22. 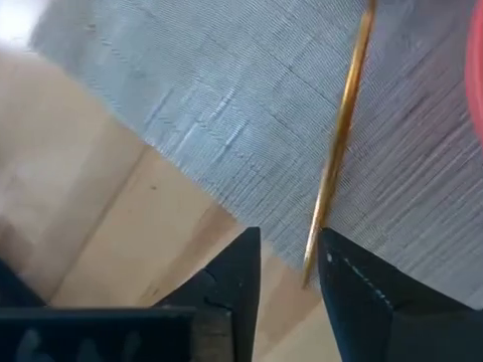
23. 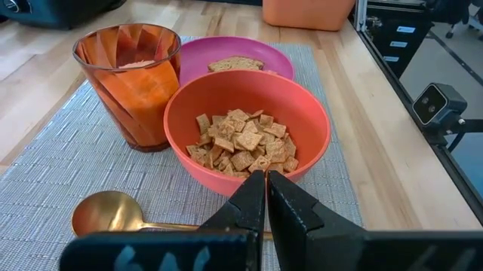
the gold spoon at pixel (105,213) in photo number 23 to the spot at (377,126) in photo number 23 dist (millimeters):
337
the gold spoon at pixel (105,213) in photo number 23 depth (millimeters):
208
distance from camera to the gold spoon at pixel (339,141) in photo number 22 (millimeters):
169
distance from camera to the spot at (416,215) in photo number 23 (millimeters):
244
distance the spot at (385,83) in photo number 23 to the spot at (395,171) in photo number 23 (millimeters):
197
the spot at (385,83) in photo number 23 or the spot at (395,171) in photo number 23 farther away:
spot at (385,83) in photo number 23
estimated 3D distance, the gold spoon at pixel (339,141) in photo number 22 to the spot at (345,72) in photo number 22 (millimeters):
35
